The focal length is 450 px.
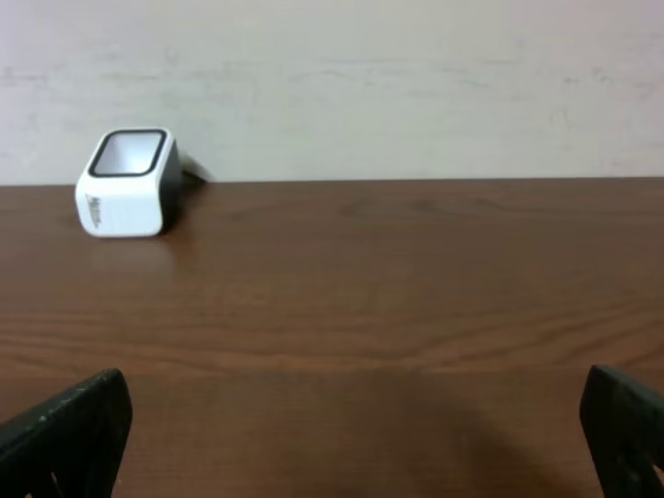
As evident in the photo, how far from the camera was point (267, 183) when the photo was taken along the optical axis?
60.3 centimetres

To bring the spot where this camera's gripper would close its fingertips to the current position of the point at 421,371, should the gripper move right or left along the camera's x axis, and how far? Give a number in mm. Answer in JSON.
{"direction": "right", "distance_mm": 59}

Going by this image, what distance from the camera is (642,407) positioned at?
73 millimetres

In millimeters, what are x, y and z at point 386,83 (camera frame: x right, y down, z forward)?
(67, -200, 538)

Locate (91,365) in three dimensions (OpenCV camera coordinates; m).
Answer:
(-0.175, 0.085, 0.334)

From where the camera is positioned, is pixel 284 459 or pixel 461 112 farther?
pixel 461 112

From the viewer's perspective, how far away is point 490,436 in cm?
26.7

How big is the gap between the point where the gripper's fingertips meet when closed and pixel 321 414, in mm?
205

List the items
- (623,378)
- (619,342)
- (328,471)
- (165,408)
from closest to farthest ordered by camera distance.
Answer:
(623,378), (328,471), (165,408), (619,342)

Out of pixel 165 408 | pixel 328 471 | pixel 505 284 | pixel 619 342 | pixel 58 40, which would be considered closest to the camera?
pixel 328 471

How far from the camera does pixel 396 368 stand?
0.317m

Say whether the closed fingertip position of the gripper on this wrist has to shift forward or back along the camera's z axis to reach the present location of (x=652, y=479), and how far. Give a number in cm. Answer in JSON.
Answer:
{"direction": "back", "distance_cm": 1.7}

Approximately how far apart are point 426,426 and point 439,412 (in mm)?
14

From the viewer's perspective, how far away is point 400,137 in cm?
57.1

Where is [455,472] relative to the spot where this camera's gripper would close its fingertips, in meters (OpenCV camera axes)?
(0.066, 0.091, 0.154)

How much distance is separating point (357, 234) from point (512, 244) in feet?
0.522

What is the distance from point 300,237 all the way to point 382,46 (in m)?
0.245

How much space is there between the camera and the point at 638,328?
0.337 metres

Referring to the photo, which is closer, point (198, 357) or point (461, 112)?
point (198, 357)

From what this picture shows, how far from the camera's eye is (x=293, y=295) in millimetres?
393

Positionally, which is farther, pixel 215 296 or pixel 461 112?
pixel 461 112

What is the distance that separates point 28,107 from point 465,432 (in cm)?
62.2

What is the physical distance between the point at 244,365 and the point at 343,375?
7.2 cm

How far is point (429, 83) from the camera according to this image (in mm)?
536

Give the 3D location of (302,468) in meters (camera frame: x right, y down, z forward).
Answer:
(-0.017, 0.125, 0.256)

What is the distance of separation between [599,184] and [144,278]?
547 mm

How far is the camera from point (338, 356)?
32.9 cm
